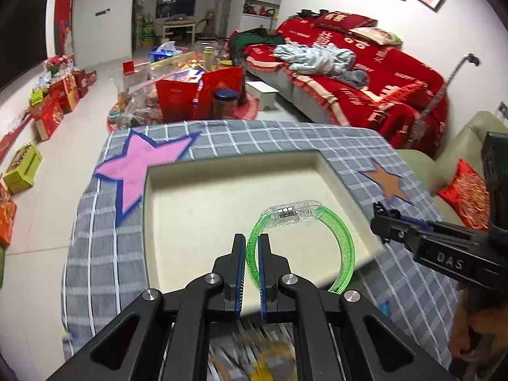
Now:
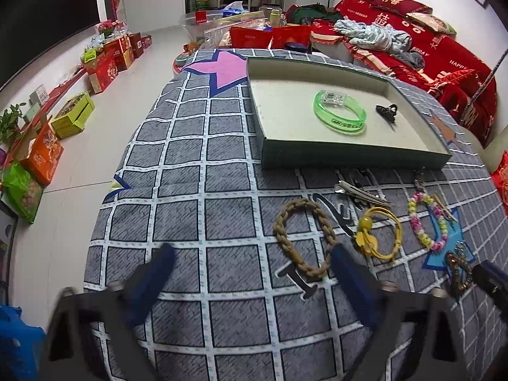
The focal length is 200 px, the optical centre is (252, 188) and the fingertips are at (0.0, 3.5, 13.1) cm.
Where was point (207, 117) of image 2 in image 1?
[115, 261]
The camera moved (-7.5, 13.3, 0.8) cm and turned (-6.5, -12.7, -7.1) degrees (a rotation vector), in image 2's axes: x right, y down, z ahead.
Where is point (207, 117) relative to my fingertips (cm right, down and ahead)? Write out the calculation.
Match in image 1: (115, 261)
Lens distortion: too large to triangulate
Depth by eye ≈ 22.6 cm
Right of the camera ≈ -5.4 cm
Down from the camera ≈ -8.6 cm
From the fingertips = (right, down, depth) − fingertips = (-5.4, -8.6, 22.6) − (0.0, 3.5, 13.1) = (-5.4, -12.1, 9.5) cm
Would closing now pinch that exact spot? no
